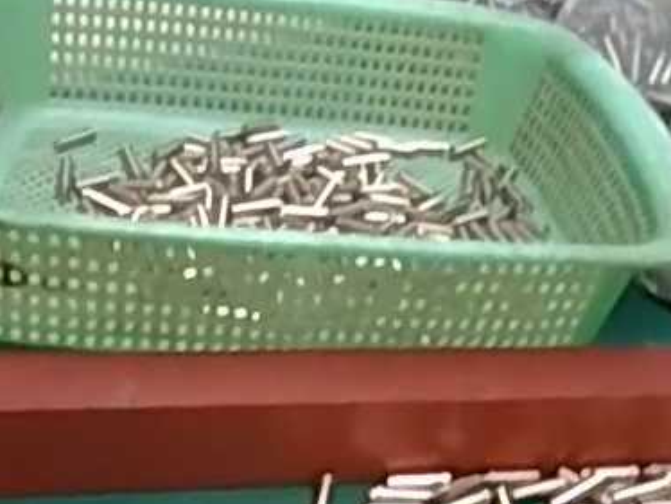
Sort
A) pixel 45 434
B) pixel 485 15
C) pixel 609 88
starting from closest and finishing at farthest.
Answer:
pixel 45 434, pixel 609 88, pixel 485 15

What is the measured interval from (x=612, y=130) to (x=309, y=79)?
0.15 meters

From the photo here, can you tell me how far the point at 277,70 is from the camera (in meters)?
0.52

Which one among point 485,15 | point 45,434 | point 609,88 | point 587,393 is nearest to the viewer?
point 45,434

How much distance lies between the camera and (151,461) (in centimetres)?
34.6

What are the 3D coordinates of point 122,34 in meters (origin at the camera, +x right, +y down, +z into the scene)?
(-0.100, -0.103, 0.507)

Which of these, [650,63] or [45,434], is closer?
[45,434]

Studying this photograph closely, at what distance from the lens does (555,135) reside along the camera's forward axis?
0.50 metres

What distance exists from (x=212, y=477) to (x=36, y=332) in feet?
0.25

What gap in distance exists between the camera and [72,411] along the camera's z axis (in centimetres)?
32.6

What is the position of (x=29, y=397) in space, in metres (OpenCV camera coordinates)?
(-0.091, 0.043, 0.328)

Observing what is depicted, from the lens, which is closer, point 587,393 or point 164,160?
point 587,393

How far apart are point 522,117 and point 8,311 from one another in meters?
0.27

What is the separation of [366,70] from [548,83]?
9.0 cm

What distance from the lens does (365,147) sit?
52.7 cm

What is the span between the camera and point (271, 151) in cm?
51.7

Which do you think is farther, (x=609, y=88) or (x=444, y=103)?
(x=444, y=103)

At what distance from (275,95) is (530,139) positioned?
127 mm

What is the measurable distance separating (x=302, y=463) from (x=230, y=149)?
0.20 metres

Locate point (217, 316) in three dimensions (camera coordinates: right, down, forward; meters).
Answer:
(-0.041, 0.022, 0.379)

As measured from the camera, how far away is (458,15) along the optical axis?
52.5cm

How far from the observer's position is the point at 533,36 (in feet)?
1.70

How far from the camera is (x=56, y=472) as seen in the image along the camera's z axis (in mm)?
341
